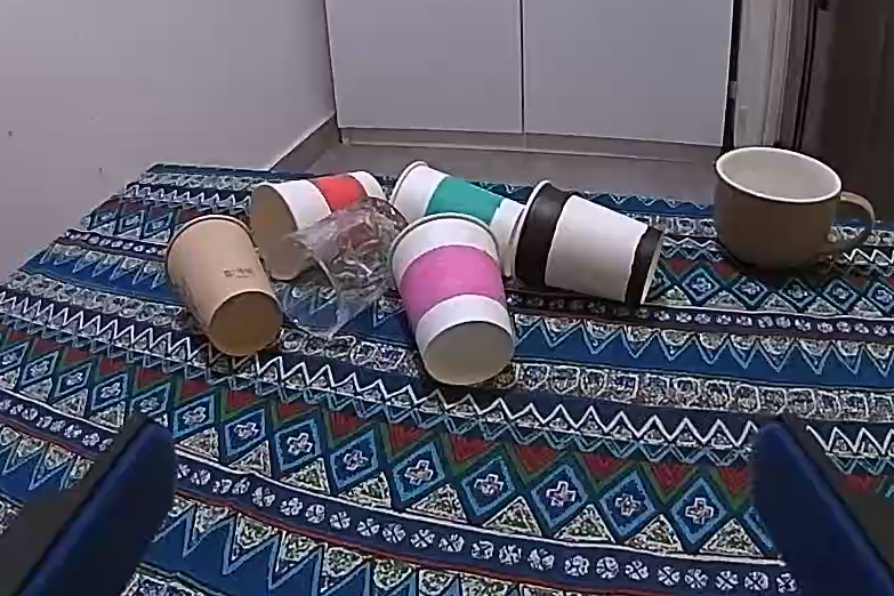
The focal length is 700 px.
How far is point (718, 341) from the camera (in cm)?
43.5
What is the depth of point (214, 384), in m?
0.424
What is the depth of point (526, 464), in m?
0.356
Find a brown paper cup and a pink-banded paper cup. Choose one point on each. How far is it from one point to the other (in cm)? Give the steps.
Brown paper cup: pixel (214, 264), depth ≈ 43.9 cm
Pink-banded paper cup: pixel (449, 270), depth ≈ 41.9 cm
Difference in the image plane ≈ 15.4 cm
Depth difference = 43.9 - 41.9 = 2.0 cm
Total distance = √(difference in the image plane² + depth difference²) = √(15.4² + 2.0²) = 15.5 cm
